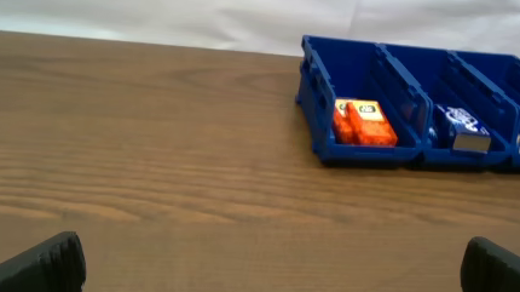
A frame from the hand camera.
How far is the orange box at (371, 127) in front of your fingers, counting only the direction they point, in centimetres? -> 27.6 centimetres
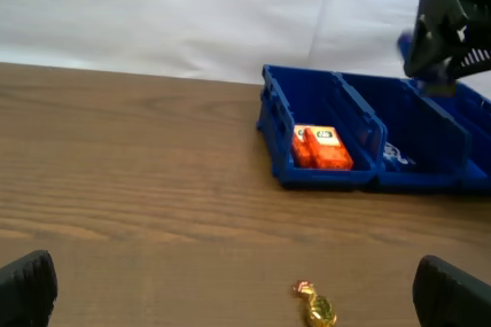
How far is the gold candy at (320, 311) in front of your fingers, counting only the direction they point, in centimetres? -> 11.7 centimetres
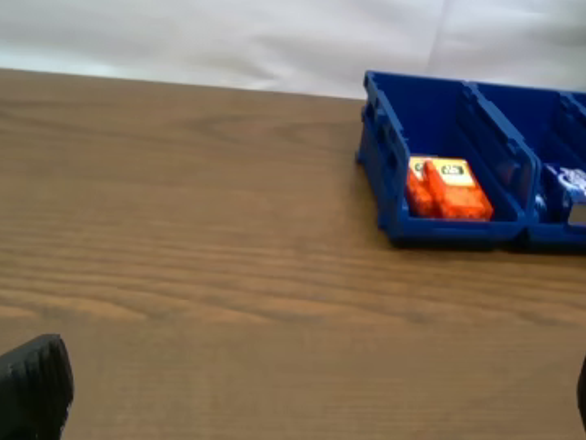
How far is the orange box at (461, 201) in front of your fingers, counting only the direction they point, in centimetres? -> 27.2 centimetres
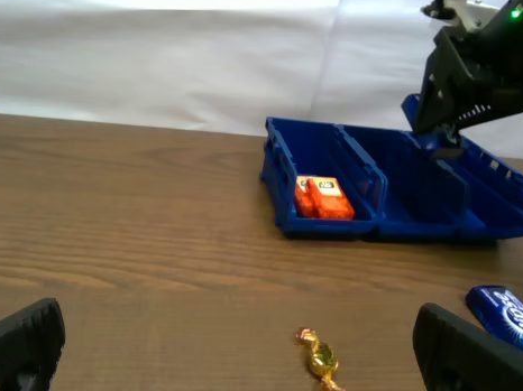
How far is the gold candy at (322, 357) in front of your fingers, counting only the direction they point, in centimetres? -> 11.7 centimetres
